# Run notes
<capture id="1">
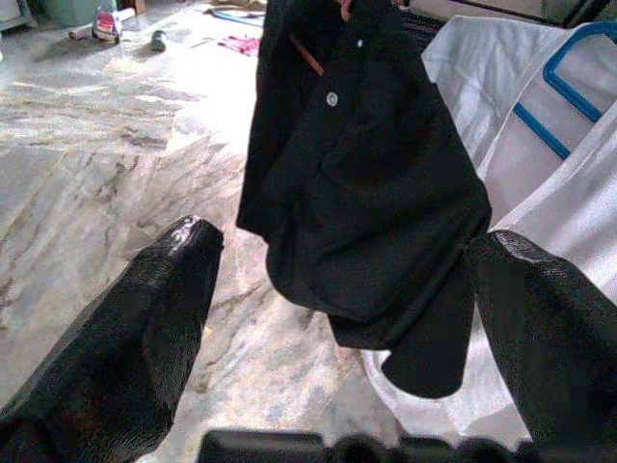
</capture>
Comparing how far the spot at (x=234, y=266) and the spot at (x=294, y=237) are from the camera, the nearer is the spot at (x=294, y=237).
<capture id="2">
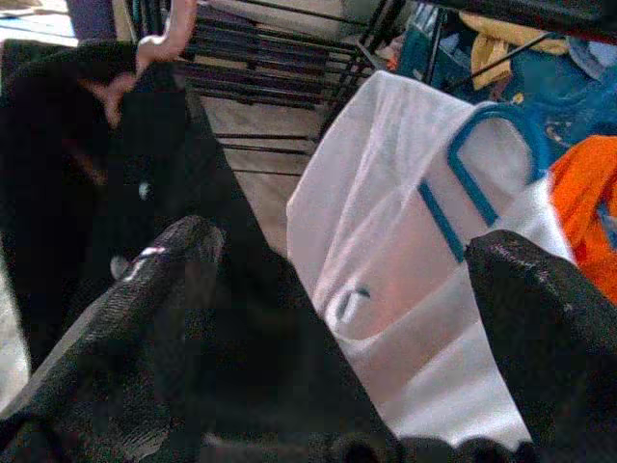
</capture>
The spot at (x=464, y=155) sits 29.6 cm from the camera.
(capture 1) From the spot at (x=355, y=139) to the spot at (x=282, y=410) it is 65.2 cm.
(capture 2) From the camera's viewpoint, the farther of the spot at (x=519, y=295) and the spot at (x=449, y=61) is the spot at (x=449, y=61).
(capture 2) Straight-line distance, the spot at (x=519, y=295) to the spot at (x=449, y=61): 91.8 cm.
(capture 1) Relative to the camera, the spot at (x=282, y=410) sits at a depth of 79.7 cm.
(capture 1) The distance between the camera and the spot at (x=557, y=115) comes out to 36.3 cm.
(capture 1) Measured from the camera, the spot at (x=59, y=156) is 123.2 cm away.
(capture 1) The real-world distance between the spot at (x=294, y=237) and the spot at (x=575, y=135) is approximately 27.9 cm.
